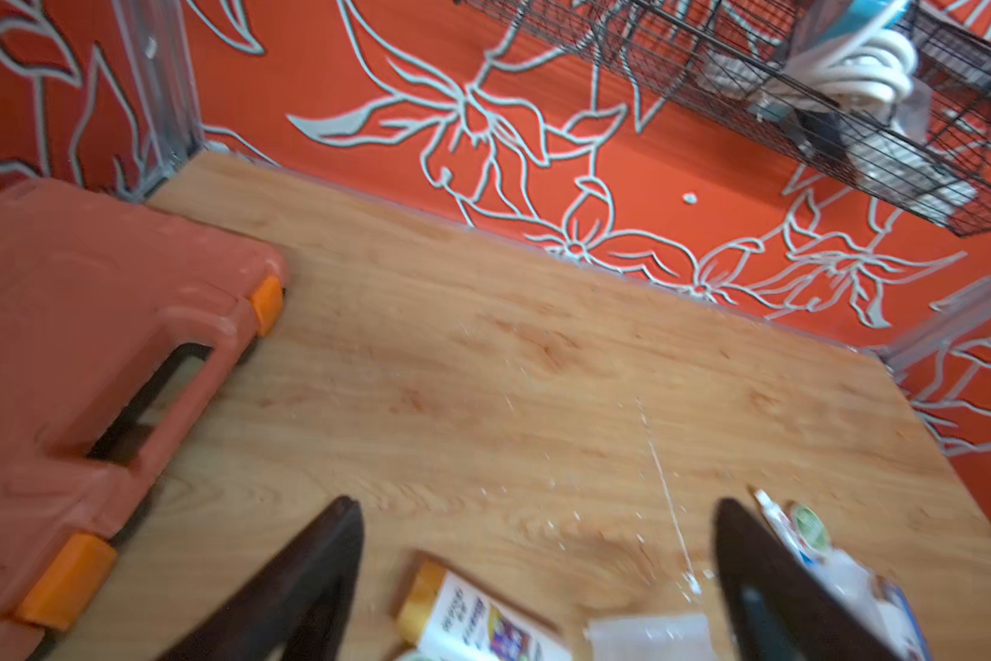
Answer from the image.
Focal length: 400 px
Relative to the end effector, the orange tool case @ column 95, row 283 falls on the left.
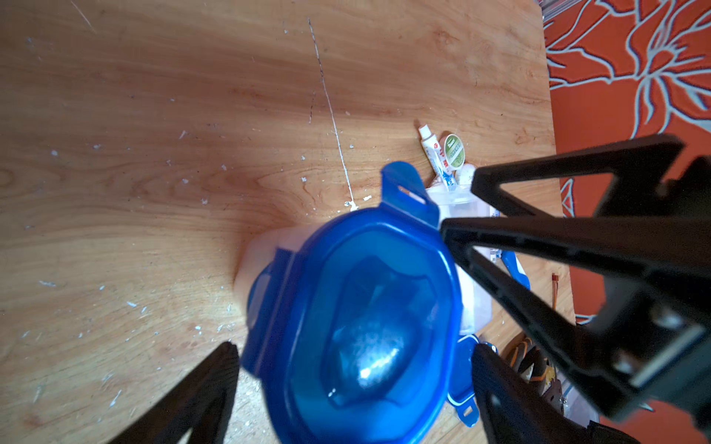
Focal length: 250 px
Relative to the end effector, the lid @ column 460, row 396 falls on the right.
